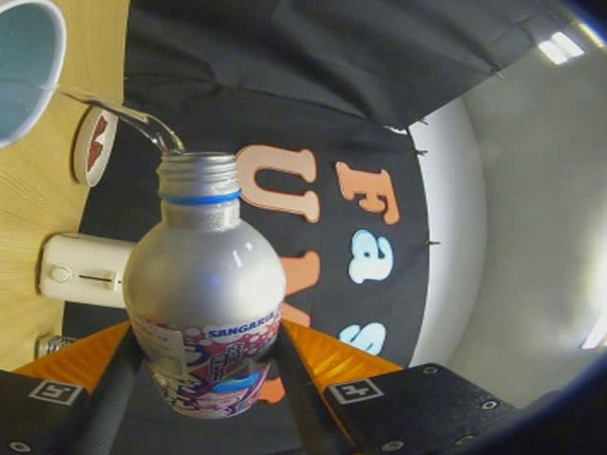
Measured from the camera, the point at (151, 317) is 10 centimetres away.
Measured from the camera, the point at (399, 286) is 111 centimetres away.
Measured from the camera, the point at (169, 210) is 10 centimetres away.
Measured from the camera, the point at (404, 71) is 85 centimetres away.
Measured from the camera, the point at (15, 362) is 28 centimetres away.
